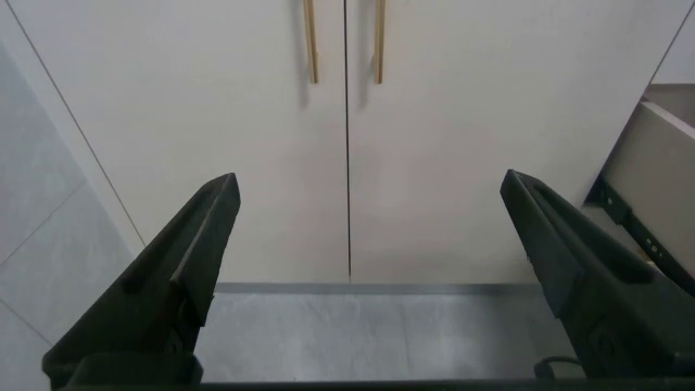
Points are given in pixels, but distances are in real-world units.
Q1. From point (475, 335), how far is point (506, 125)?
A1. roughly 52 centimetres

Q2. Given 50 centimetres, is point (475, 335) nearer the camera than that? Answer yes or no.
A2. No.

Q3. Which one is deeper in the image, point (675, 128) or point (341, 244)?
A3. Farther: point (341, 244)

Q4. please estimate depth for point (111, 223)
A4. Point (111, 223) sits about 67 centimetres away.

